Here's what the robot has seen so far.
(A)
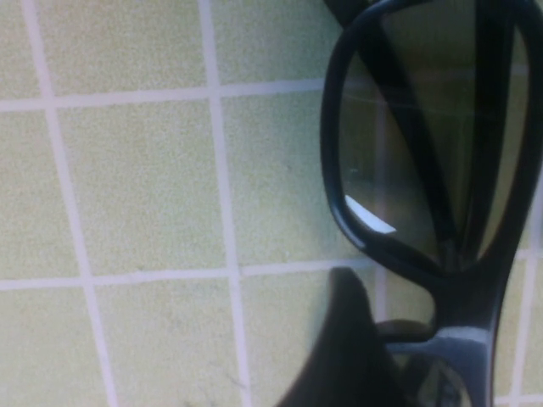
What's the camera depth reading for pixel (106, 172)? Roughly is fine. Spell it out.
one hundred forty-eight millimetres
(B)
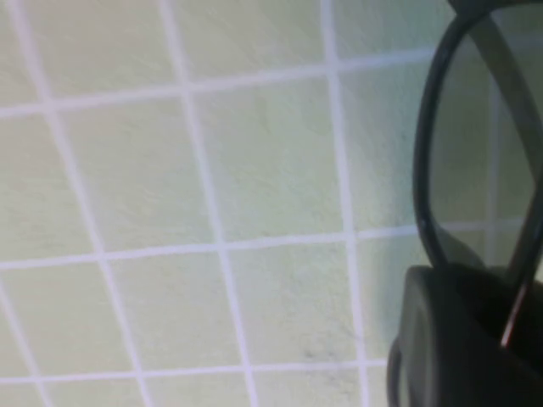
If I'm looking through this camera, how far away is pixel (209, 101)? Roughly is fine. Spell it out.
one hundred fifty-seven millimetres
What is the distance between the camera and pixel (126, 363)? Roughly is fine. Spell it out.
one hundred ninety-nine millimetres
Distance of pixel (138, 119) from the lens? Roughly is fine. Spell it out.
one hundred sixty-two millimetres
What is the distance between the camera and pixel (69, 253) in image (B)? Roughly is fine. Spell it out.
one hundred eighty-three millimetres
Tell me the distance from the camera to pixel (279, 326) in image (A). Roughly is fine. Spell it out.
one hundred sixty-one millimetres
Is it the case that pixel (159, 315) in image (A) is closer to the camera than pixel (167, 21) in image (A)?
no
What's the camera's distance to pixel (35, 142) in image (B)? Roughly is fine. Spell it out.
one hundred sixty-eight millimetres
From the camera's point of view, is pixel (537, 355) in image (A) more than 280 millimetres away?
no
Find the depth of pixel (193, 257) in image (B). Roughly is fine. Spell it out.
one hundred eighty millimetres
